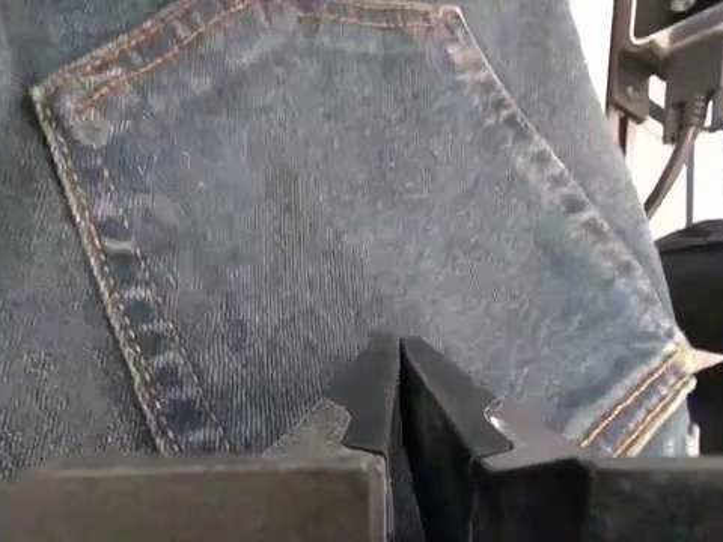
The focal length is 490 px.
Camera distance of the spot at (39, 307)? Looks like 0.100m.
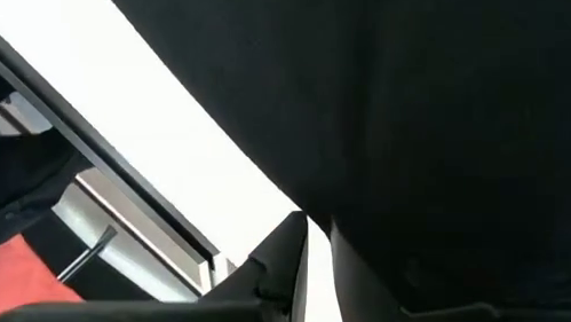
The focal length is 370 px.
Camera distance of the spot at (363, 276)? Looks like 0.076m.
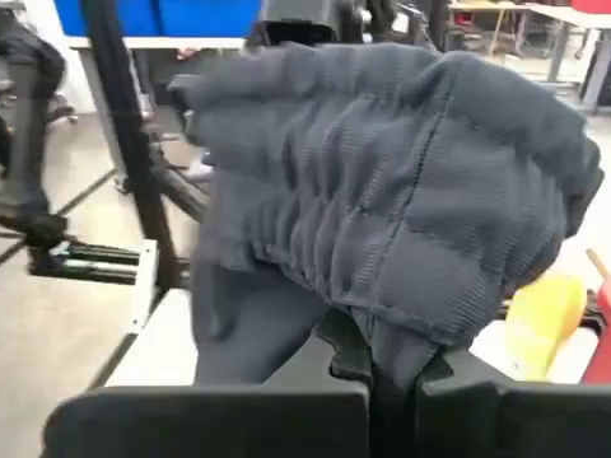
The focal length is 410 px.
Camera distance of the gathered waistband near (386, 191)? Looks like 0.085m.
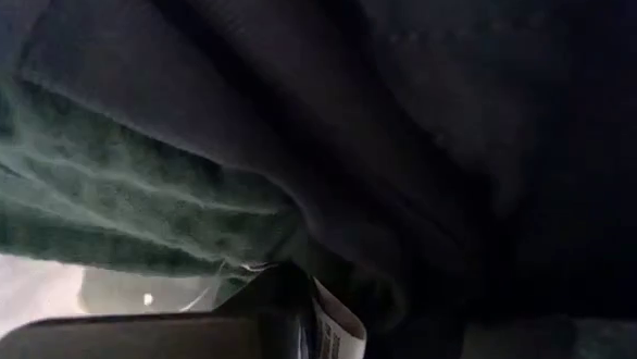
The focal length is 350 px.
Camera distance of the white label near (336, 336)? Looks like 0.075m.
